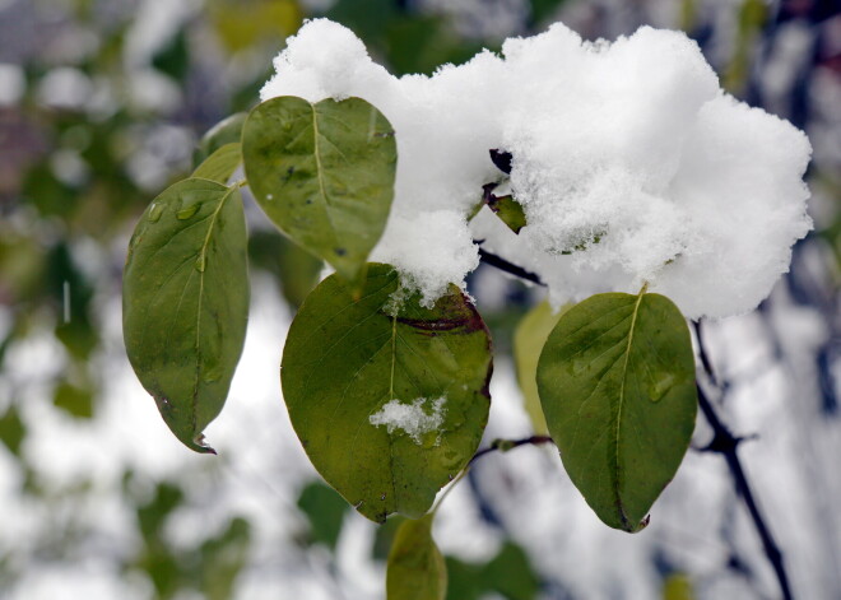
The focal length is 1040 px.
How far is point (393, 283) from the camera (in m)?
0.229
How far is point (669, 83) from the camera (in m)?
0.247
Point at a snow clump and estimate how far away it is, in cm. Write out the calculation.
Position in the image: (579, 164)
Edge pixels: (261, 92), (808, 218)
Size in the image = √((808 − 261)² + (218 − 92)²) = 561 px
Actual size ≈ 13.4 cm
Depth = focal length × actual size ÷ size in the image = 1040 × 13.4 ÷ 561 = 24.8 cm
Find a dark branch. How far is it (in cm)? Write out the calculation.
Position in the image: (510, 445)
Edge pixels: (470, 459), (549, 437)
Size in the image = √((549 − 470)² + (459 − 437)²) = 82 px
Actual size ≈ 2.3 cm
Depth = focal length × actual size ÷ size in the image = 1040 × 2.3 ÷ 82 = 29.2 cm
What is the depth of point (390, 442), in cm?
22.5
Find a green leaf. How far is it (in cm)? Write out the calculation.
Position in the image: (186, 303)
Edge pixels: (181, 441), (194, 178)
Size in the image = √((194 − 181)² + (441 − 178)²) = 263 px
Actual size ≈ 5.5 cm
Depth = focal length × actual size ÷ size in the image = 1040 × 5.5 ÷ 263 = 21.7 cm
